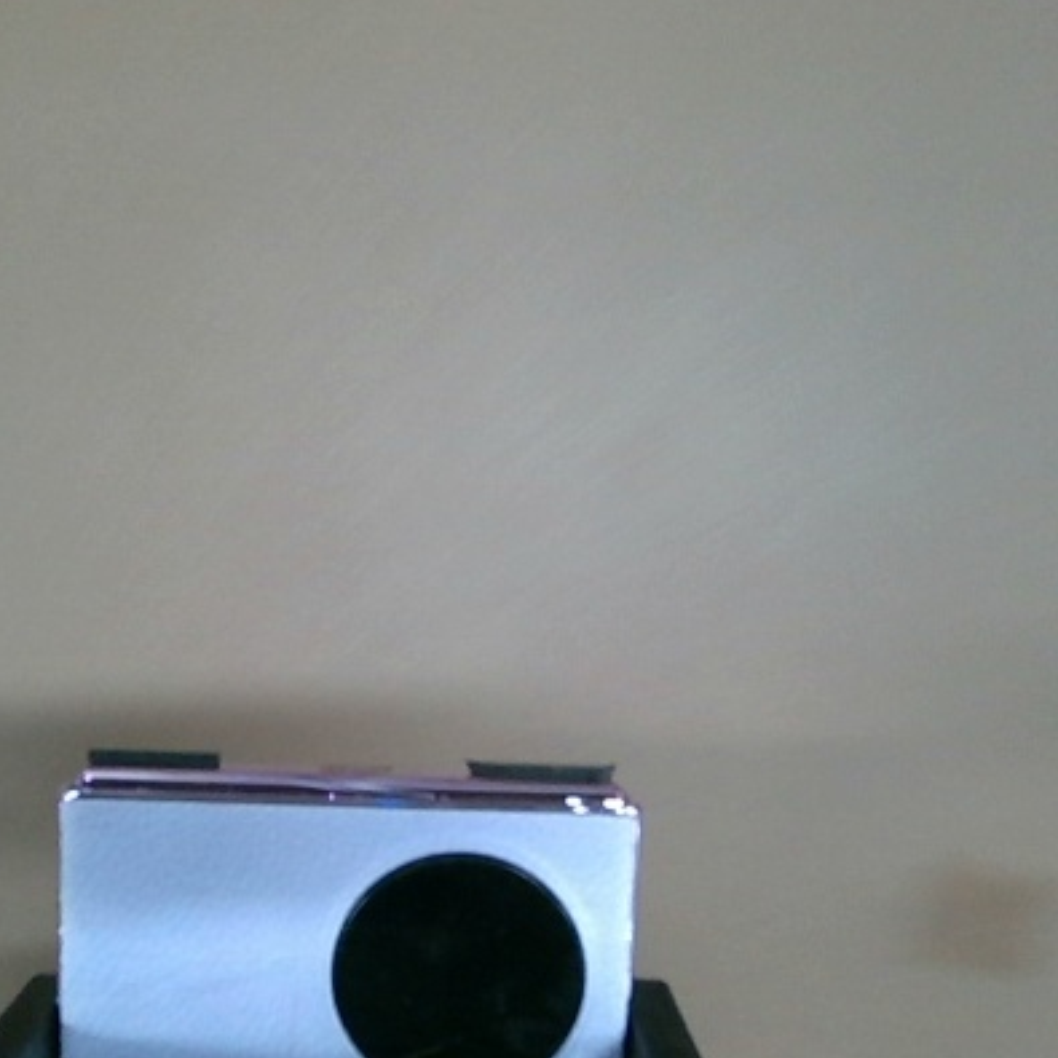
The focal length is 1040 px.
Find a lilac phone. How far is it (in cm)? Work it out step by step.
Pixel: (352, 1016)
Opposite edges: (62, 1013), (625, 1020)
Size in pixels = √((625 − 62)² + (1020 − 1013)²) = 563 px
Real size ≈ 7.3 cm
Depth = focal length × real size ÷ size in pixels = 1040 × 7.3 ÷ 563 = 13.5 cm
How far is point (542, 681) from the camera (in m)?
0.229
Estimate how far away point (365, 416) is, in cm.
22.5
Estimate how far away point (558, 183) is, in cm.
22.6
